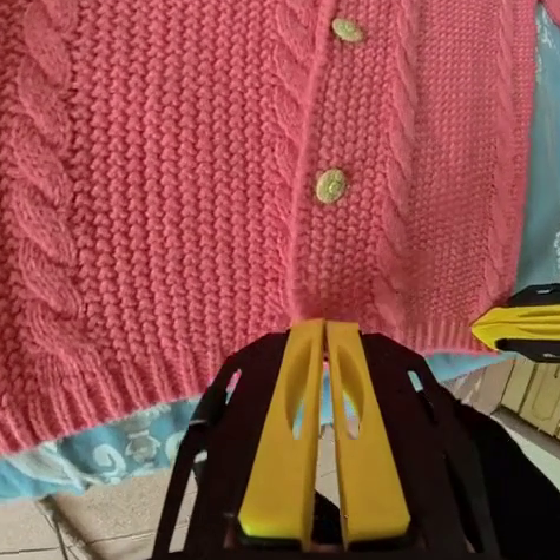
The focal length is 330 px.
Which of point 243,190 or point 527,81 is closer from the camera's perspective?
point 243,190

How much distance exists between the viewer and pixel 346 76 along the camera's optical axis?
19.1 cm

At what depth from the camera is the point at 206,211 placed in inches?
7.13

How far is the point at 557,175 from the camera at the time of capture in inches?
14.67

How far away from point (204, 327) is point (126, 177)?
9.2 centimetres

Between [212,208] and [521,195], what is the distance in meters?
0.322

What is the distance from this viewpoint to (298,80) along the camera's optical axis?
0.185 m

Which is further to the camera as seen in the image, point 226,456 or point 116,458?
point 116,458

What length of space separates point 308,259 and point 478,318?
20.6 cm

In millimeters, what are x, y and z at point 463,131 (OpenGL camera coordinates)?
(157, 139, -255)

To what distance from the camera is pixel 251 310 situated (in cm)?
20.1

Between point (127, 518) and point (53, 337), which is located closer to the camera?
point (53, 337)

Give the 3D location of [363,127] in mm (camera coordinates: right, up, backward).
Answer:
(52, 102, -206)

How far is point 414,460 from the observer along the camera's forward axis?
65mm

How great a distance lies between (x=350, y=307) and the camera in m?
0.229

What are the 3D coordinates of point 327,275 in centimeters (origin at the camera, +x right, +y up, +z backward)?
(3.0, 0.3, -21.4)

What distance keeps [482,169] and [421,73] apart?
0.363 feet

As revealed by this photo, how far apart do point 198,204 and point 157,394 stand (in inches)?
4.27

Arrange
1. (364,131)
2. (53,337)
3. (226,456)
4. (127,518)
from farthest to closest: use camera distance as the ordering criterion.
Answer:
(127,518), (364,131), (53,337), (226,456)

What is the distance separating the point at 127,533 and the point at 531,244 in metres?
1.363

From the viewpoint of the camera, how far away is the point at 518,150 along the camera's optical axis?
0.935 ft

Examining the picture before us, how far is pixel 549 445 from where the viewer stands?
1424mm

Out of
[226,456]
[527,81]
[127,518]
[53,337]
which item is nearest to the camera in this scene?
[226,456]
